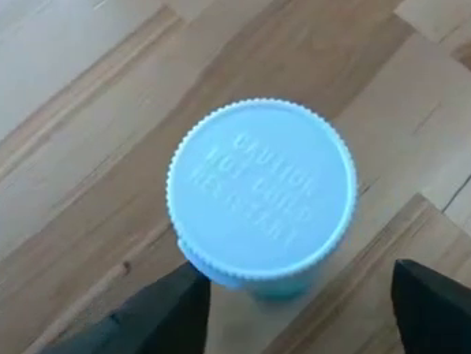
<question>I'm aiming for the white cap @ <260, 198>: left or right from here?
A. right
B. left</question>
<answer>B</answer>
